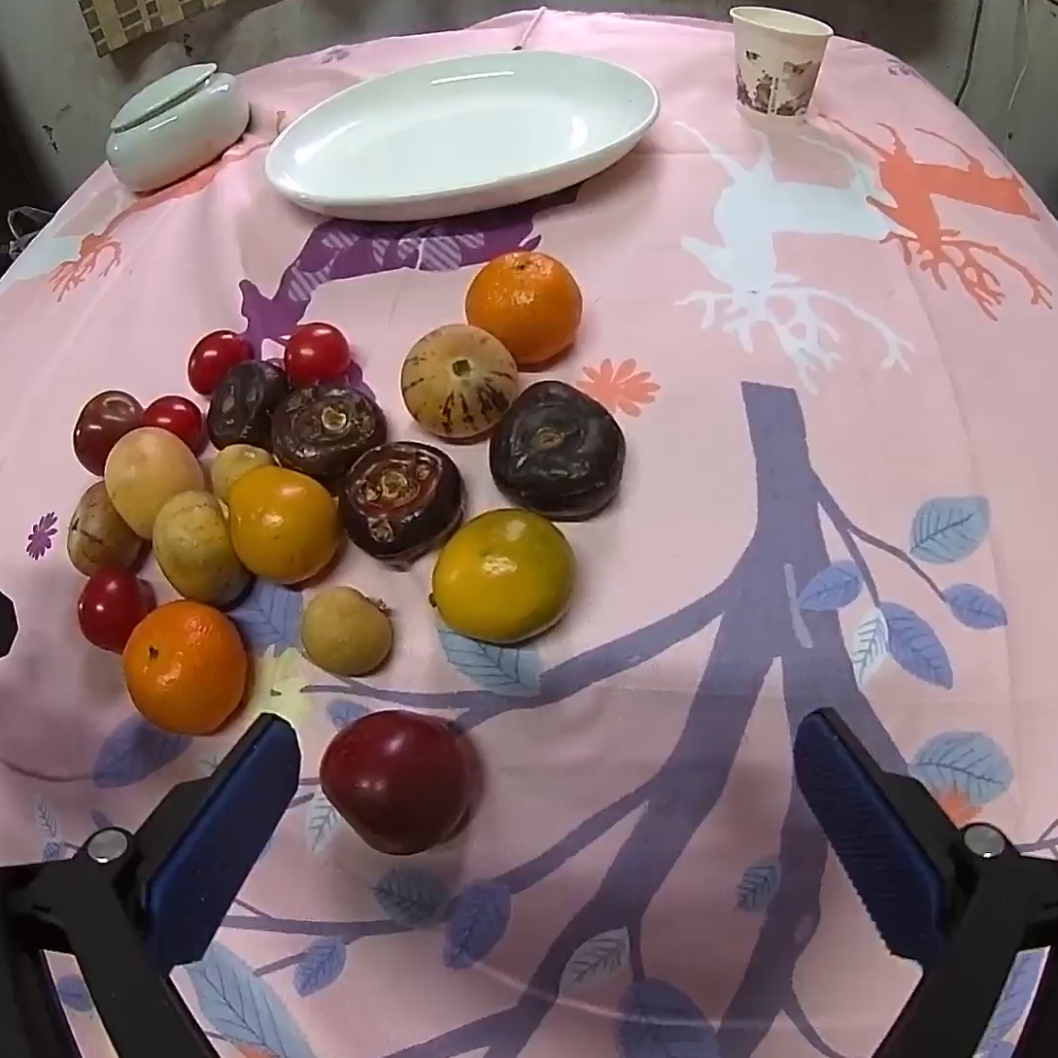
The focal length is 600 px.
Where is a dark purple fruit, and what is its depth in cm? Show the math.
Position in the image: (559, 453)
Edge pixels: (497, 422), (619, 483)
Size in pixels = sqrt((619 - 497)**2 + (483 - 422)**2) = 136 px
Physical size ~ 4.7 cm
Depth = focal length * physical size / size in pixels = 600 * 4.7 / 136 = 20.7 cm
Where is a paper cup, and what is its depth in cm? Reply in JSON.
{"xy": [769, 71], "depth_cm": 28.8}
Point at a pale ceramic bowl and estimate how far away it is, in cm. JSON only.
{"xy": [181, 119], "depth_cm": 32.6}
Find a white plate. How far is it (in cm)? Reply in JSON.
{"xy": [499, 128], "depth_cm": 33.2}
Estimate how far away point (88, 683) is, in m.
0.18
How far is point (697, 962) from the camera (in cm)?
13.6
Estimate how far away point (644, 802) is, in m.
0.16
